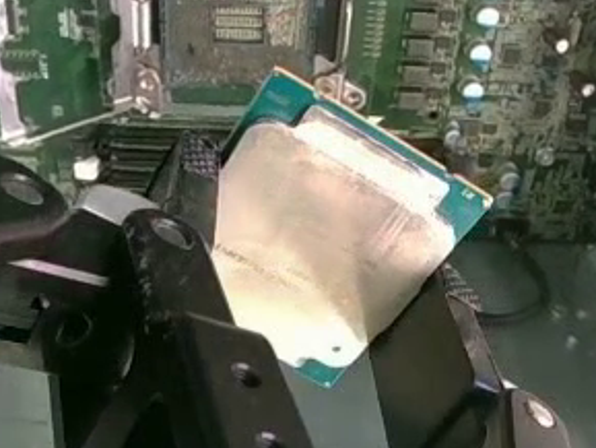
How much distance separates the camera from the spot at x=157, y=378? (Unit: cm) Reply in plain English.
Seen from the camera, the spot at x=157, y=378 lies at a depth of 8.8 centimetres.
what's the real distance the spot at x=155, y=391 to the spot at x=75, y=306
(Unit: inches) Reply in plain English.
The spot at x=75, y=306 lies at a distance from the spot at x=155, y=391 of about 0.9 inches.
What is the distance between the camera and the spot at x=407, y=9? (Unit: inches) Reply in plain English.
The spot at x=407, y=9 sits 12.4 inches from the camera.
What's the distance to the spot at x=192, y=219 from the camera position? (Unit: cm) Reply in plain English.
In camera coordinates, the spot at x=192, y=219 has a depth of 12.6 centimetres.
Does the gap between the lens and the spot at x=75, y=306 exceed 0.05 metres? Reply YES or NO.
YES
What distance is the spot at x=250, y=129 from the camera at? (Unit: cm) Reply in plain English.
The spot at x=250, y=129 sits 13.4 centimetres from the camera.
